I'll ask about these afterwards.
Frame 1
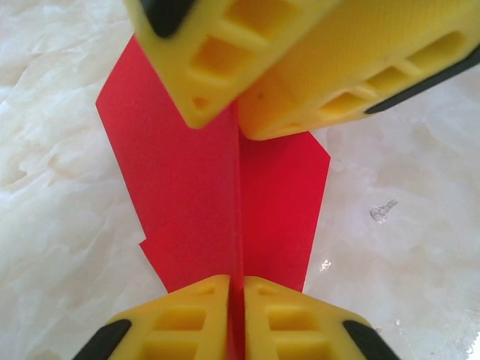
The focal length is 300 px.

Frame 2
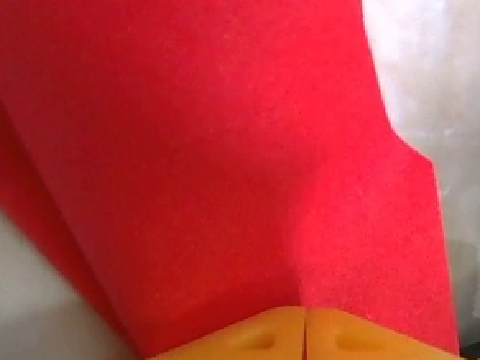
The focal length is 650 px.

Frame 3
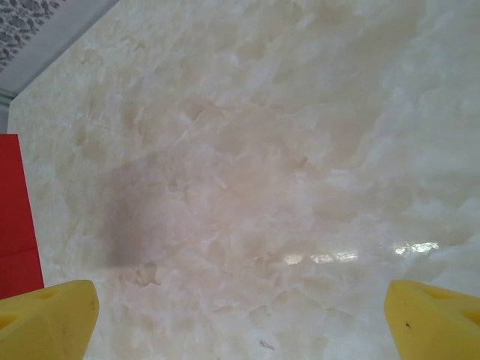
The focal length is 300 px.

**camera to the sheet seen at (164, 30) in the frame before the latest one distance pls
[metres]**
Around 0.072 m.

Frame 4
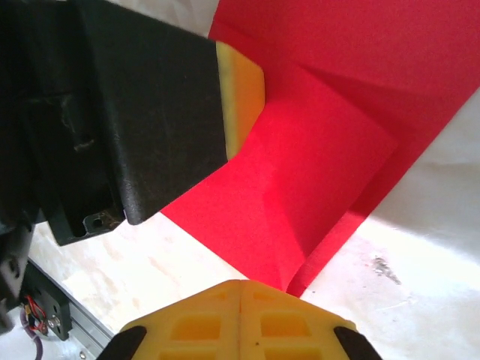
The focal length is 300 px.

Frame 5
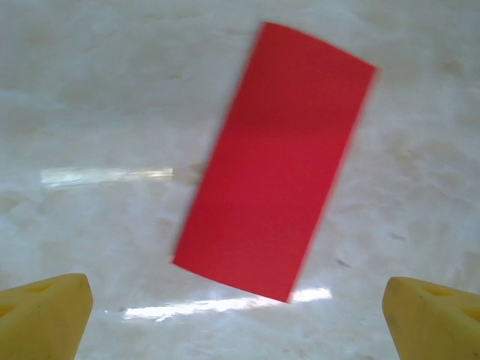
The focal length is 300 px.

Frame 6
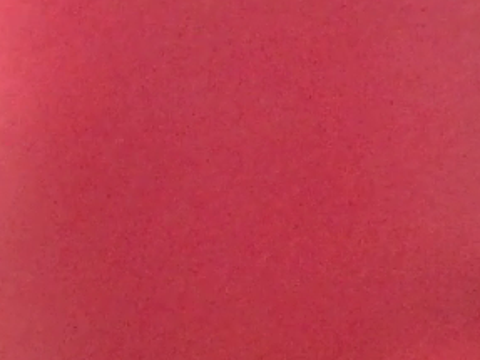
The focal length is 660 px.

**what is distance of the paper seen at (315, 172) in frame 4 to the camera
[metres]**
I'd say 0.118 m.

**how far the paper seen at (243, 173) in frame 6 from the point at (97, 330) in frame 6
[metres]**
~0.026 m

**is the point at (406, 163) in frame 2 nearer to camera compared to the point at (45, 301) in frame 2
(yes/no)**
No.

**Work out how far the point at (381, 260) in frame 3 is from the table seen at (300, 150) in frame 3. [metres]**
approx 0.104 m

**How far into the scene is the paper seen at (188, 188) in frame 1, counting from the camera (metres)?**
0.130 m, roughly.

